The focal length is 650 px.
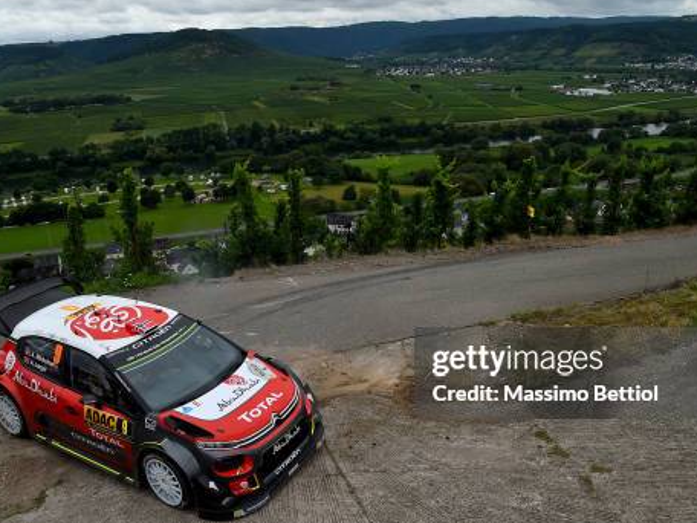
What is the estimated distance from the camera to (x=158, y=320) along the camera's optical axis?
8.38 m

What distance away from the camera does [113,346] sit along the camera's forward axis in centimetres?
766

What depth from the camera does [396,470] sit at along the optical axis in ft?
24.3

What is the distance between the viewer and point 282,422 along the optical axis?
7247mm

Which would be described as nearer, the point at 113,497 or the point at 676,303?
the point at 113,497

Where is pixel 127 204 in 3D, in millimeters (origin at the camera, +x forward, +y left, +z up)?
(18566, 6387, 1655)

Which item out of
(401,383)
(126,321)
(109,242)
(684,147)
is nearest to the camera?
(126,321)

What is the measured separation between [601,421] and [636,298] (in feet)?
17.3

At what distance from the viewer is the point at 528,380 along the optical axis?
9408mm

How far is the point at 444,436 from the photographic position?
8119 millimetres

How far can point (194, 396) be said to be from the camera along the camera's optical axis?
7304mm

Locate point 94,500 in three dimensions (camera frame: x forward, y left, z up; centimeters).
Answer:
(714, 285, -268)

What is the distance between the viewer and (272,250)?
60.3 ft

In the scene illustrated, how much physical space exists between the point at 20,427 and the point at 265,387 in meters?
3.54

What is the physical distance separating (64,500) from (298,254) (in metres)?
12.4

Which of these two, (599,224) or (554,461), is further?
(599,224)

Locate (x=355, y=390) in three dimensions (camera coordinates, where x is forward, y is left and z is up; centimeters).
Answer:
(951, -10, -190)

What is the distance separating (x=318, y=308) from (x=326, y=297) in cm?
74

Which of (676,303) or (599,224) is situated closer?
(676,303)

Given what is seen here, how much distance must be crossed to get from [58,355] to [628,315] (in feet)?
29.7

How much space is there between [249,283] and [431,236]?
21.3 feet

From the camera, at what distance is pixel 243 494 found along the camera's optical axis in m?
6.69

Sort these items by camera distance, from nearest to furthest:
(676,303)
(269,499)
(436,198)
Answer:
(269,499) < (676,303) < (436,198)
